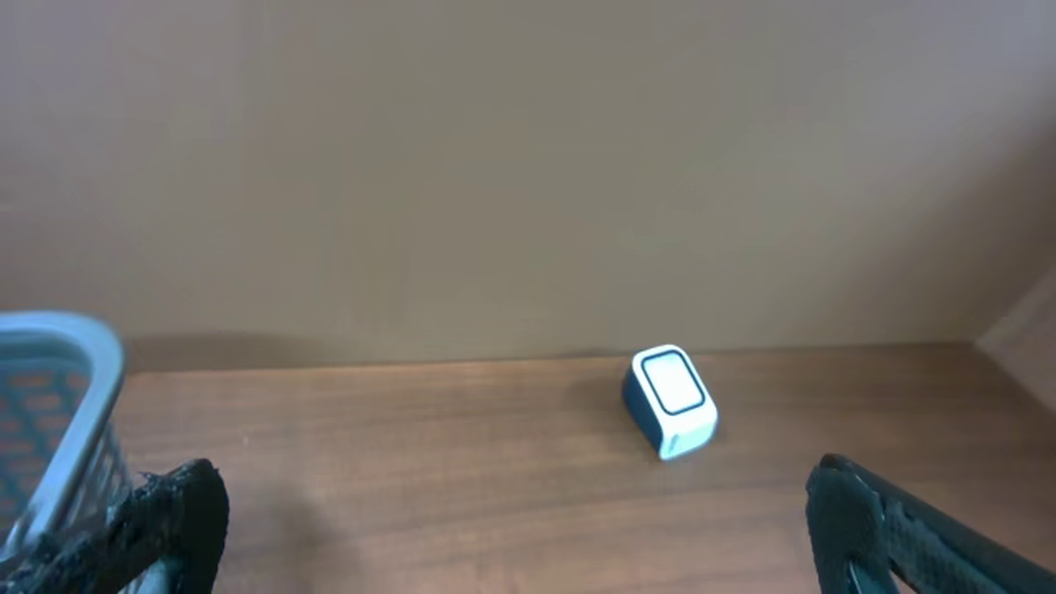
Tell me how far into the scene the white rounded-rectangular scanner sits, measured from the camera. Answer: ~0.665 m
For a two-finger grasp, how wide is the white rounded-rectangular scanner? Answer: ~0.098 m
What would a ruler say the white rounded-rectangular scanner is, lengthwise? Answer: ~0.140 m
